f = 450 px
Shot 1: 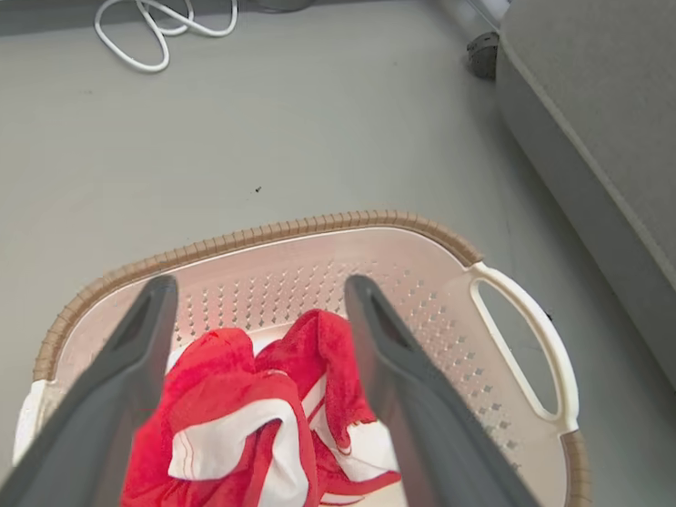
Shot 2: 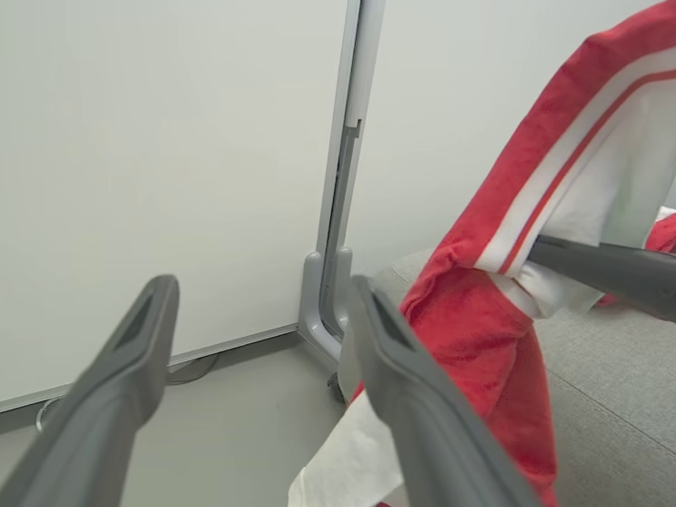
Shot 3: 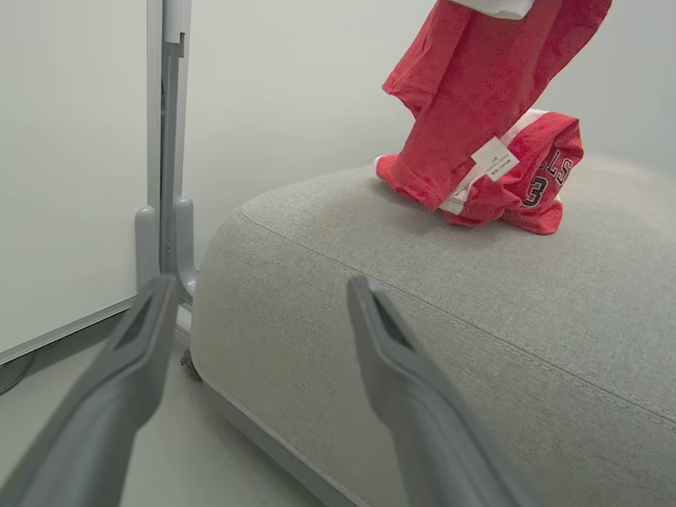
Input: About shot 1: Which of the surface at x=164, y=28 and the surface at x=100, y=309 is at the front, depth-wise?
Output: The surface at x=100, y=309
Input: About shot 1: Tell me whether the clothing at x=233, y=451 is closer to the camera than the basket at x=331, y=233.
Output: Yes
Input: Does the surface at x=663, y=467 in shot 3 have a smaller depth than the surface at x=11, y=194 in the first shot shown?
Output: Yes
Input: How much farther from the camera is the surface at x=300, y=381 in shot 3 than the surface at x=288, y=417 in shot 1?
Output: 19.6 cm
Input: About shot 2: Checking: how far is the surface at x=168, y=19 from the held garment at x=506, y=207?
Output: 55.0 cm
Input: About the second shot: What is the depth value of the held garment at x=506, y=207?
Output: 22.6 cm
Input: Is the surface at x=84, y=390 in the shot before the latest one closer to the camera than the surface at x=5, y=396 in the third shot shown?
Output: Yes
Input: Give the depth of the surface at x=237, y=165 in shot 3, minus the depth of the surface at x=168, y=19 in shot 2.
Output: 25.9 cm
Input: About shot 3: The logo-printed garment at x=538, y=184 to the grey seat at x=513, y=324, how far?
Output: 17.3 cm
